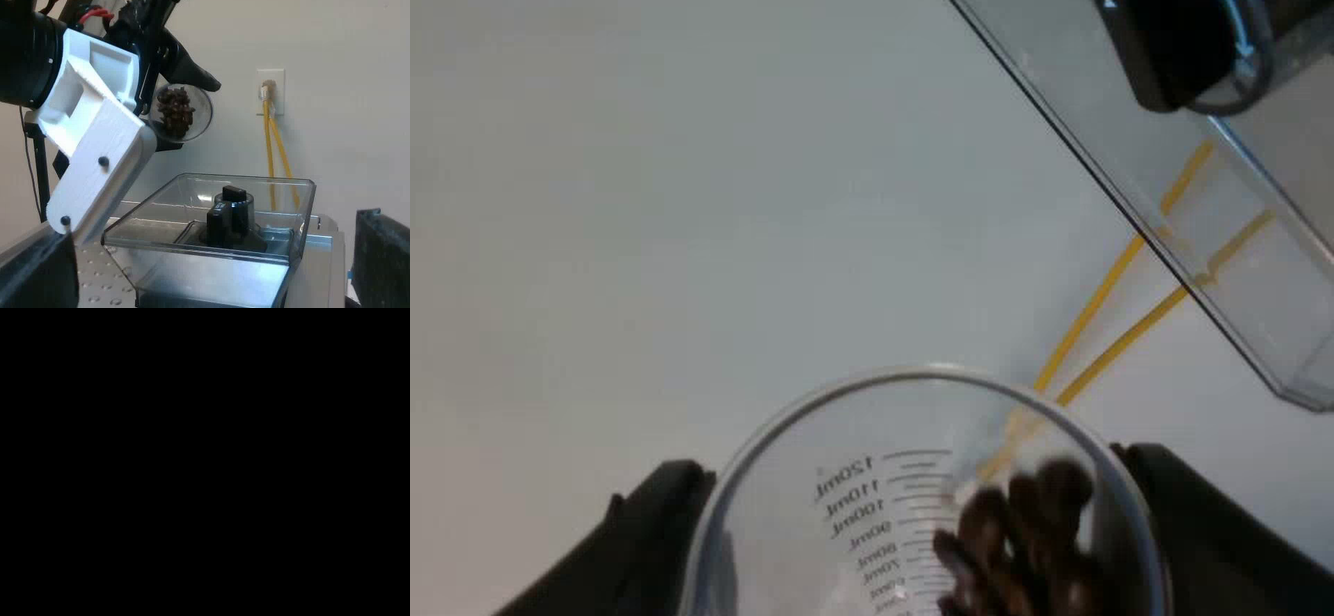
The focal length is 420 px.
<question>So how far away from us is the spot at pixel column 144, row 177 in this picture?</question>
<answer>132.4 centimeters</answer>
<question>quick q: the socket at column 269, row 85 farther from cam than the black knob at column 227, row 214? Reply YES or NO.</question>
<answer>YES</answer>
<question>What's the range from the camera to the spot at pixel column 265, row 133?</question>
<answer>110.9 centimeters</answer>
